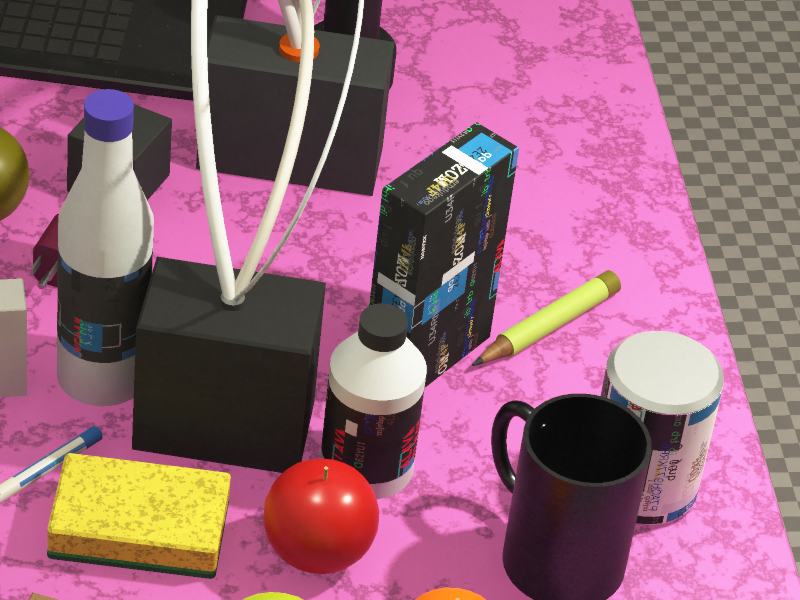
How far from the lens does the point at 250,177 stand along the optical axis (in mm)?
2037

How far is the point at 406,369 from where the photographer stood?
1760 millimetres

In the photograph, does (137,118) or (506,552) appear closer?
(506,552)

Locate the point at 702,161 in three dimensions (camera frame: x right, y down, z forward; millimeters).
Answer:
(366, -168, 3424)

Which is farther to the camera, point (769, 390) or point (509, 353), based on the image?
point (769, 390)

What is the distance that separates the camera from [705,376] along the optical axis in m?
1.77

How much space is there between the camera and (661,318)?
196.7 centimetres

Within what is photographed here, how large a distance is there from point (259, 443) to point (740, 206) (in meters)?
1.65

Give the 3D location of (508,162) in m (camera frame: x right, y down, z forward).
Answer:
(0.070, -0.088, 1.820)

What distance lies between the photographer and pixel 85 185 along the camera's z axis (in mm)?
1751

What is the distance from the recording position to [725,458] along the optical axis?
187.3 cm

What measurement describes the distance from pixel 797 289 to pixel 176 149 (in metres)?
1.37

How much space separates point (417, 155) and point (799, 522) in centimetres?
107.2

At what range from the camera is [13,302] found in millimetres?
1806

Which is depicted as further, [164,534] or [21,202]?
[21,202]

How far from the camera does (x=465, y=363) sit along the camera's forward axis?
1.92 meters

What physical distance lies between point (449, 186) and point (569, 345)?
0.20 m
